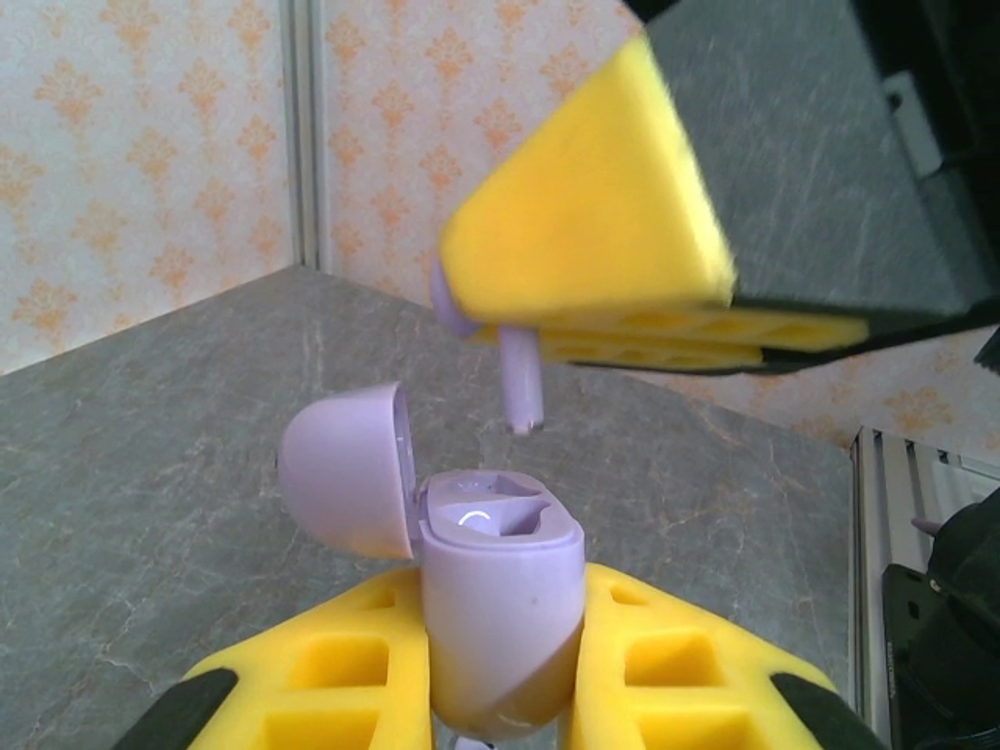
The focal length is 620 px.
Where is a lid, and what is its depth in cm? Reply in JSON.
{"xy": [346, 453], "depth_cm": 7.0}
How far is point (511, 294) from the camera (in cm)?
8.5
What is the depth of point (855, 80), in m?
0.08
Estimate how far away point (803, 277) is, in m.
0.07
